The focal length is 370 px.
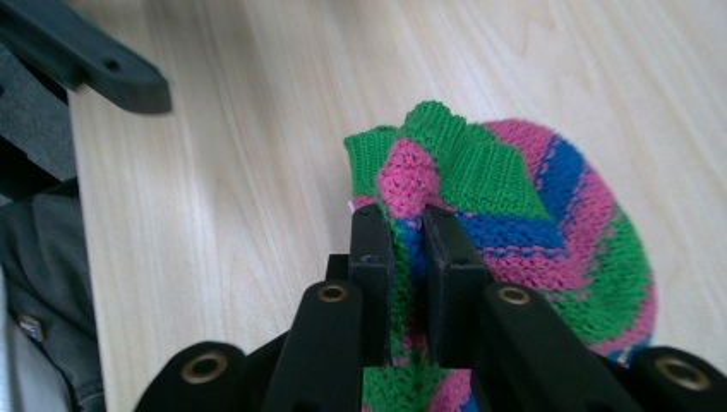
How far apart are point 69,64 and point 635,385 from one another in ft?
0.47

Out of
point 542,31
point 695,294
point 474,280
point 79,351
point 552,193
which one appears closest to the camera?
point 474,280

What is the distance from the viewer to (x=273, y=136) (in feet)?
0.62

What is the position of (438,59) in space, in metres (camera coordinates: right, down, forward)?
(0.040, -0.077, 0.196)

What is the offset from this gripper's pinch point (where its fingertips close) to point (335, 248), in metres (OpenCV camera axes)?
(-0.022, 0.013, 0.059)

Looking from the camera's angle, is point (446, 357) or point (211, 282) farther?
point (211, 282)

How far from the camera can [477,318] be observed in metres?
0.07

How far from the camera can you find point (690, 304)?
0.16 metres

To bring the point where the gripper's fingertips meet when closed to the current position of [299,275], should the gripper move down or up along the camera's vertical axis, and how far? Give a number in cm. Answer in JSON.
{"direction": "down", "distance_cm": 2.5}

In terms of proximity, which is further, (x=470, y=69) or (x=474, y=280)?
(x=470, y=69)

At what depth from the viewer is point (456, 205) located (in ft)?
0.33

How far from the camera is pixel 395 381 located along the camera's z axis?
0.09m

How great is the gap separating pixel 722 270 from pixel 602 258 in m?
0.11

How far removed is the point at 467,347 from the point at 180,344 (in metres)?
0.14

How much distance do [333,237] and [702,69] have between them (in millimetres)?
201

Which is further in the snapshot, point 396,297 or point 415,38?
point 415,38

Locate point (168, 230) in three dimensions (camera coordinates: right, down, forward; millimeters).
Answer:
(-93, 12, 178)

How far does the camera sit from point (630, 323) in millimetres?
91

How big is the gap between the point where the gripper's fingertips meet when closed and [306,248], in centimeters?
7.1

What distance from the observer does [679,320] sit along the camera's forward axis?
0.15 m

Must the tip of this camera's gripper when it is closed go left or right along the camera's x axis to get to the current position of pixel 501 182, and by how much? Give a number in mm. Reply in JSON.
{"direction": "right", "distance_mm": 31}

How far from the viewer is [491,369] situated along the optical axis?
0.07m

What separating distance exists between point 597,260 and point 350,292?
0.07 m

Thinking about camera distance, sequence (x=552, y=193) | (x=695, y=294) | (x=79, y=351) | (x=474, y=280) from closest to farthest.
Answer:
(x=474, y=280), (x=552, y=193), (x=695, y=294), (x=79, y=351)

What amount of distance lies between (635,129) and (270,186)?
17.9 centimetres

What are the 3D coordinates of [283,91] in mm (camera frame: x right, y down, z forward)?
(-42, -60, 196)

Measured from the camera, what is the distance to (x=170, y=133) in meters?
0.19
